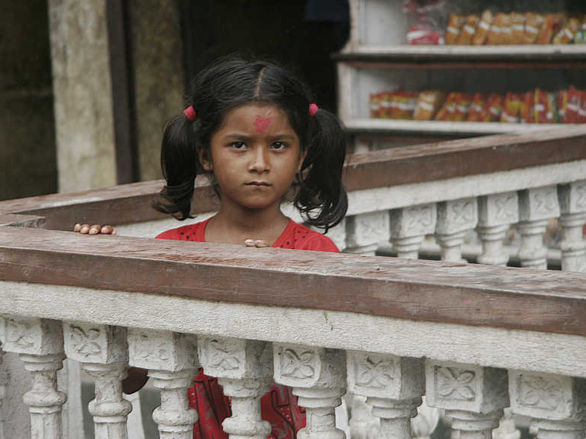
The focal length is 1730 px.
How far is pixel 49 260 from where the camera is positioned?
296 cm

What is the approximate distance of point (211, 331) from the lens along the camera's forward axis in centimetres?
274

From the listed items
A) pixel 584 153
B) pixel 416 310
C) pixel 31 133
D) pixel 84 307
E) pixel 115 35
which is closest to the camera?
pixel 416 310

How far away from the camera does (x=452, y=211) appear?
16.9ft

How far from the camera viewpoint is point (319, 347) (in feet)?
8.78

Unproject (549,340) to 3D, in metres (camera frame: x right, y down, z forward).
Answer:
(0.33, 0.16, 2.23)

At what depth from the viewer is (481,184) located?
508cm

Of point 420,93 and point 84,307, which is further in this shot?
point 420,93

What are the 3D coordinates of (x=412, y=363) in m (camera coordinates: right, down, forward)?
(0.18, 0.22, 2.63)

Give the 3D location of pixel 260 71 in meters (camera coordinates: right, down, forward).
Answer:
(-0.07, -0.34, 3.98)

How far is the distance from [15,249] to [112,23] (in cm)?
675

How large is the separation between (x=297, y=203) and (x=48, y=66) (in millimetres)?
9820

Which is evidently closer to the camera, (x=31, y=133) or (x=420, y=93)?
(x=420, y=93)

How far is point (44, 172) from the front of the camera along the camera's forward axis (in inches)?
582

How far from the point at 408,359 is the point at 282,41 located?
32.5 feet

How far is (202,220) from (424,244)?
481cm

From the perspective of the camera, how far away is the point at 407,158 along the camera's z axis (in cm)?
491

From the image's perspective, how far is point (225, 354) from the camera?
283cm

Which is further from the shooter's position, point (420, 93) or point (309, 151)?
point (420, 93)

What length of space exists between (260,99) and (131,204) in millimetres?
692

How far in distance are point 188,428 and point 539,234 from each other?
2.53 meters

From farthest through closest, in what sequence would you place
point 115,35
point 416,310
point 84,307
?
point 115,35, point 84,307, point 416,310

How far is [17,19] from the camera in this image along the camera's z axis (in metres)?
13.7
